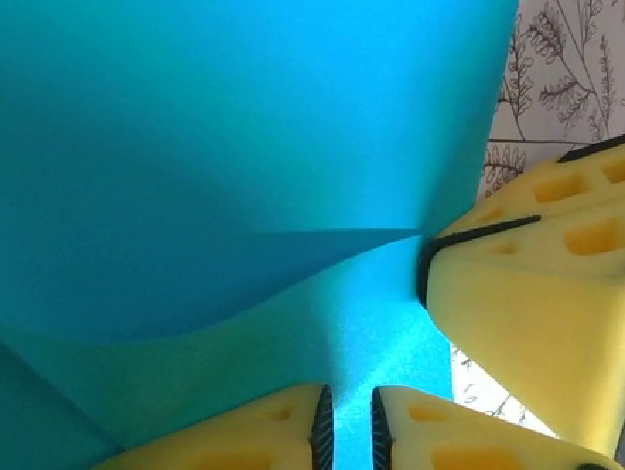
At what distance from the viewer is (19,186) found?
0.056m

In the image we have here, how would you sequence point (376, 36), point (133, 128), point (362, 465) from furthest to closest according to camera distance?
point (362, 465)
point (376, 36)
point (133, 128)

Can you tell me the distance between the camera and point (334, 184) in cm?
8.5

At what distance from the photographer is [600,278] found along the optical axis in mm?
75

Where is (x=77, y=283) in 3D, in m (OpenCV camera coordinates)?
(-0.026, 0.005, 0.063)

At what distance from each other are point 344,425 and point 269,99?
0.061 meters

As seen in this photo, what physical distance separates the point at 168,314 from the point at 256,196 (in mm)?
19

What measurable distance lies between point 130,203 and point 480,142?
0.071m

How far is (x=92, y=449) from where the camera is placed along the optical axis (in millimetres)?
69

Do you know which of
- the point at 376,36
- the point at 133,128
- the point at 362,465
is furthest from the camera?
the point at 362,465

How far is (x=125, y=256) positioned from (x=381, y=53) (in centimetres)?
4.8

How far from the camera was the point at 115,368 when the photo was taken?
6.9cm

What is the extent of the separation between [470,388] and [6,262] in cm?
10.9

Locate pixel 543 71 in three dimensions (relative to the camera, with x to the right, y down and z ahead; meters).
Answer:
(0.051, -0.036, 0.117)

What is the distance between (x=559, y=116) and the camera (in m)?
0.127

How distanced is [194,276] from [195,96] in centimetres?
2.3

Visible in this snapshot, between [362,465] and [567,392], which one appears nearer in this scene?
[567,392]

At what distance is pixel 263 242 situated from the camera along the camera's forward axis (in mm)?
79

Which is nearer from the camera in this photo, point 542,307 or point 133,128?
point 133,128

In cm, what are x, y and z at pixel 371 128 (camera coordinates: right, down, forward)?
(0.9, -1.7, 8.7)

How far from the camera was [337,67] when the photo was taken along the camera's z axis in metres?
0.079

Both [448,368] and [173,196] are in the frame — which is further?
[448,368]

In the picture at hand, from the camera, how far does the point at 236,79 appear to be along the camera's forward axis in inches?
2.70
